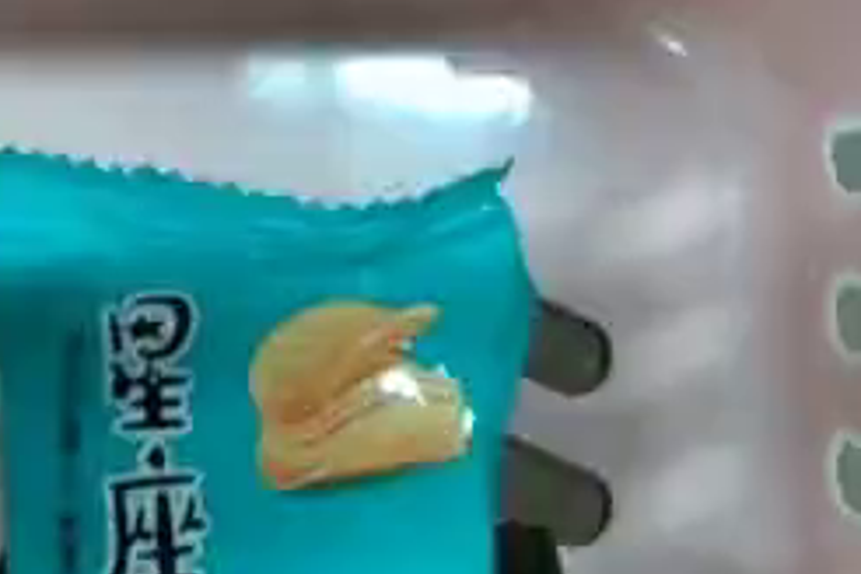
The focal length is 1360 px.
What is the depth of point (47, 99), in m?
0.162
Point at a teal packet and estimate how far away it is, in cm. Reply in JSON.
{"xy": [257, 393], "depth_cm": 12.0}
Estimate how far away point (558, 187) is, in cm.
16.4
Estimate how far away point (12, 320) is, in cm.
11.9
